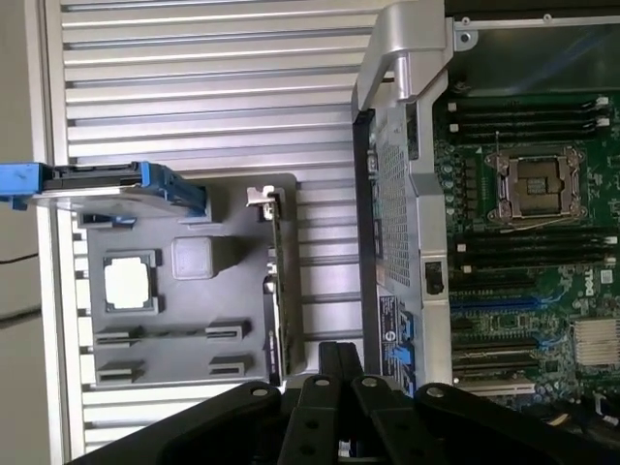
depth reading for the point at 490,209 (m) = 0.38
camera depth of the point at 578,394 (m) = 0.38
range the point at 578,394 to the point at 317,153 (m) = 0.36
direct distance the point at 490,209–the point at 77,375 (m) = 0.46
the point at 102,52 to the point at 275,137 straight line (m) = 0.20
